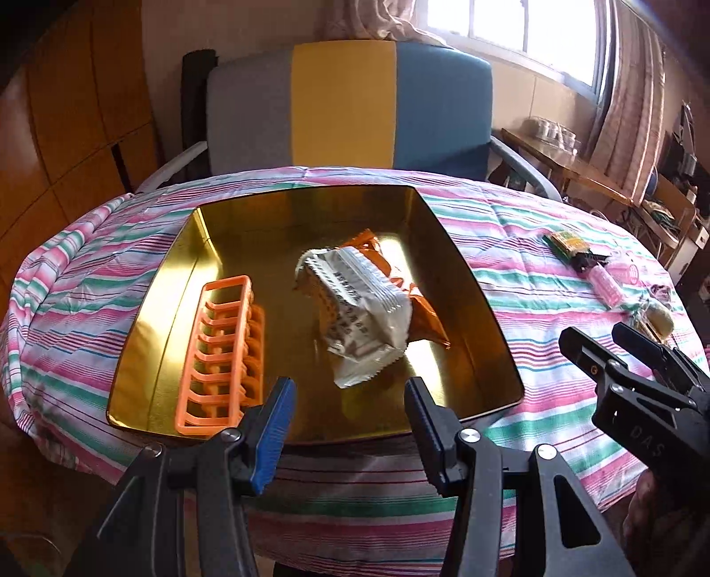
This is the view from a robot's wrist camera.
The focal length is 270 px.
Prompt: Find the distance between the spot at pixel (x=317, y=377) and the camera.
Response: Close to 0.199 meters.

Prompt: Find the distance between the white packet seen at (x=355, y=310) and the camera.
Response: Close to 0.156 meters.

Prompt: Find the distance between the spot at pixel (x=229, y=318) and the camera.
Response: Close to 0.214 meters.

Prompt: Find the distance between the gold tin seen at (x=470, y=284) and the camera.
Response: Close to 0.196 meters.

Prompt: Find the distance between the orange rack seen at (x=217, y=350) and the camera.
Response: Close to 0.199 meters.

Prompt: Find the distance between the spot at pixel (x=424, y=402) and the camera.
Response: Close to 0.094 meters.

